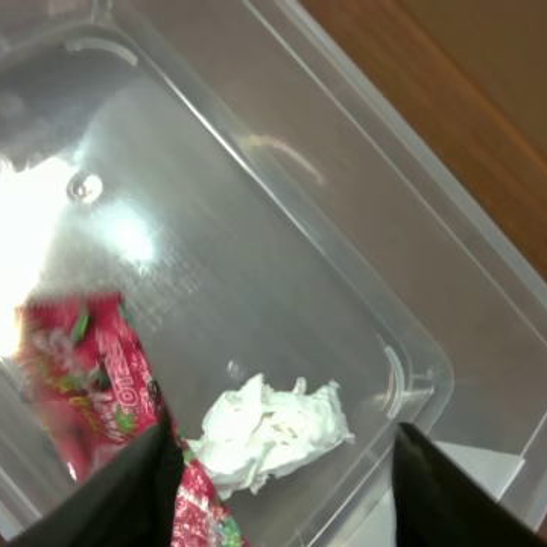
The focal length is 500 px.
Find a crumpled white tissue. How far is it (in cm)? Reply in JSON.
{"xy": [271, 435], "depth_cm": 20.8}
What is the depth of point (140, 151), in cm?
27.4
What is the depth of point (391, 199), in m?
0.225
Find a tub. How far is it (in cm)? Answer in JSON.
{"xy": [409, 257], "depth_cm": 24.2}
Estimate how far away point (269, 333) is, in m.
0.265
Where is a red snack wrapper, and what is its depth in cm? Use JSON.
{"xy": [88, 380], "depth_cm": 20.3}
